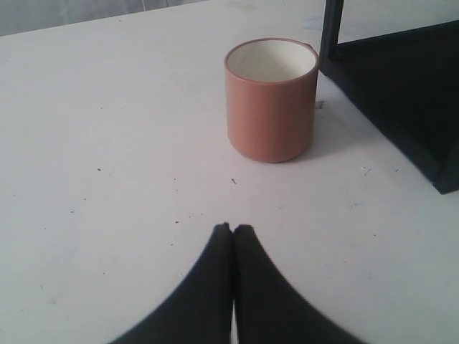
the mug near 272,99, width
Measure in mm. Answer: Roughly 77mm.
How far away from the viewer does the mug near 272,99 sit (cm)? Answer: Depth: 28cm.
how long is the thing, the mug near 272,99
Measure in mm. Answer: I'd say 116mm.
